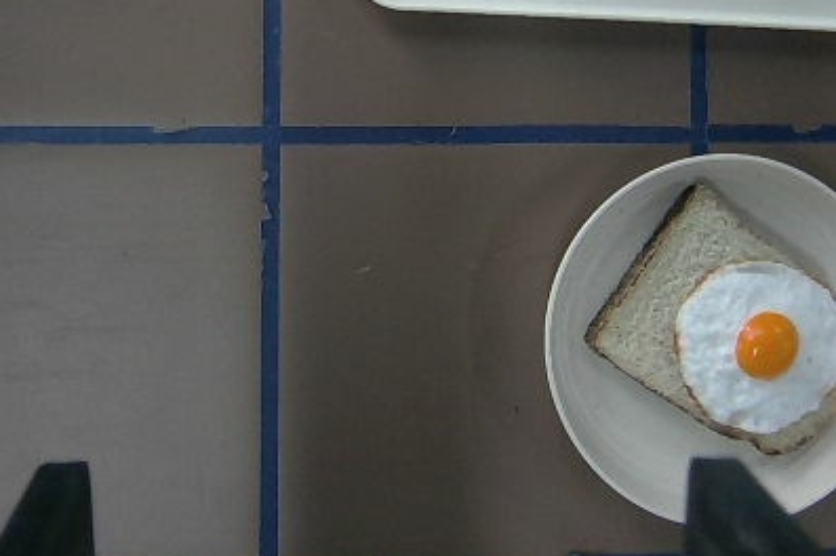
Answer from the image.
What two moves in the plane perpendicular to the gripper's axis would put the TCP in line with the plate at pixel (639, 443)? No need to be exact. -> right 7in, down 6in
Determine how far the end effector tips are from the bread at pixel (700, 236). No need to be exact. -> 16in
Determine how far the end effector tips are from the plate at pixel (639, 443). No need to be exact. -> 17in
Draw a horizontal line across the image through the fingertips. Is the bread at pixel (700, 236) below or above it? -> above
